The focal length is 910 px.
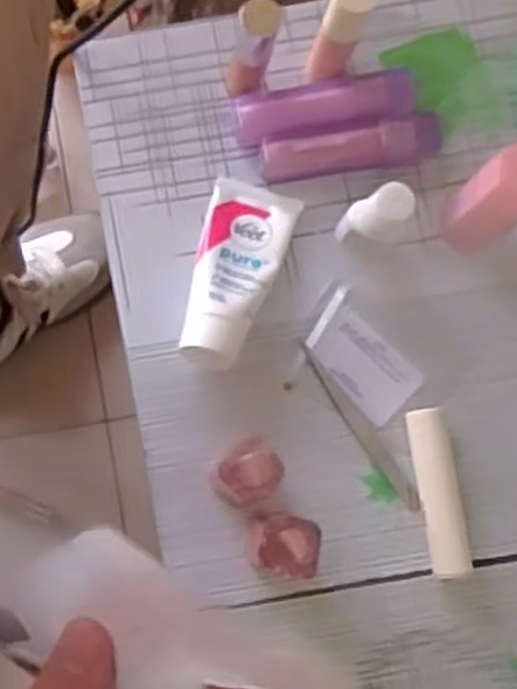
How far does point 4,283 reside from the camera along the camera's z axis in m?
0.857

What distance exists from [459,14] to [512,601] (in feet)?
0.999

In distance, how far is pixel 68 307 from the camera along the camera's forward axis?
36.83 inches

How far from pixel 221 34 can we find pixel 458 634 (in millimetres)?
325

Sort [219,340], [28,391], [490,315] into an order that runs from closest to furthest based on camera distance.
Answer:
[219,340] < [490,315] < [28,391]

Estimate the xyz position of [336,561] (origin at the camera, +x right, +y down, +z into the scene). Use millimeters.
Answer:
(36, 103, 443)

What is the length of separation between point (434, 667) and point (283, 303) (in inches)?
7.31

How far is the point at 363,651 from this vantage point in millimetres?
438

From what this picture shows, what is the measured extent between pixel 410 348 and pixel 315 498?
0.089 metres

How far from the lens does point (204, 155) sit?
0.472 meters

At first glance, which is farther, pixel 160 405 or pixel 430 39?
pixel 430 39

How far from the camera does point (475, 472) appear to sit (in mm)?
463

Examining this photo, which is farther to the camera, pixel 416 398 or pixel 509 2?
pixel 509 2

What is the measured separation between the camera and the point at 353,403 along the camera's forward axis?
458 millimetres

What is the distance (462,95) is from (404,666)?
11.50 inches

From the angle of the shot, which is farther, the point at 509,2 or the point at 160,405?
the point at 509,2

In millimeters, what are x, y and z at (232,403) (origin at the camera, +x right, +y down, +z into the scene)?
(-14, 29, 452)

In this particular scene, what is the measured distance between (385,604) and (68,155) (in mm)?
719

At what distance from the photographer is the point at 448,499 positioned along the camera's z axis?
0.452 metres

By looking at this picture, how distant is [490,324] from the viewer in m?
0.478

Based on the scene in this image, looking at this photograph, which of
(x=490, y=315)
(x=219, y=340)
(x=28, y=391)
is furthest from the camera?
(x=28, y=391)

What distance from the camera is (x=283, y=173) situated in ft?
1.527

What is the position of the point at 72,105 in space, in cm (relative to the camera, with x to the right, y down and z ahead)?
(-21.0, -27.0, 100.5)
